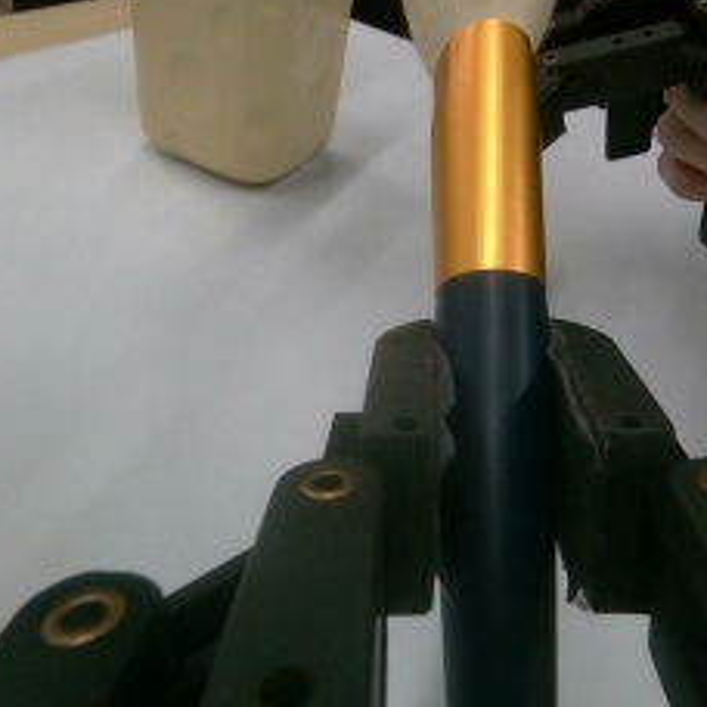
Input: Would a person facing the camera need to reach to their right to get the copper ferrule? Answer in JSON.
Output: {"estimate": "no"}
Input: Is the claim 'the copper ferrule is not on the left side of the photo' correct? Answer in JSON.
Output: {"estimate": "yes"}
